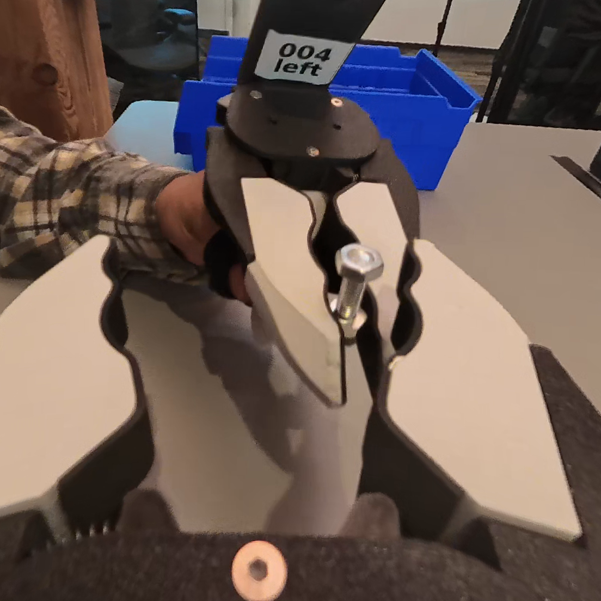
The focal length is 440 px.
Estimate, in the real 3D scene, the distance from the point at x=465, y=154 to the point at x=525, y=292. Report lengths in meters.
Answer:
0.278
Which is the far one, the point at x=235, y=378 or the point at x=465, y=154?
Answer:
point at x=465, y=154
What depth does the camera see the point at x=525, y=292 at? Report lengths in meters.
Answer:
0.369
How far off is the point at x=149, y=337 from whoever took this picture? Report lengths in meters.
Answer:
0.285
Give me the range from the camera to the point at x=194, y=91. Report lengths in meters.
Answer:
0.386
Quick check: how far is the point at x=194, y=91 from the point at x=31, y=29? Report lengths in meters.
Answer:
0.387
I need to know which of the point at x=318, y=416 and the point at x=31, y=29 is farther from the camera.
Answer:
point at x=31, y=29
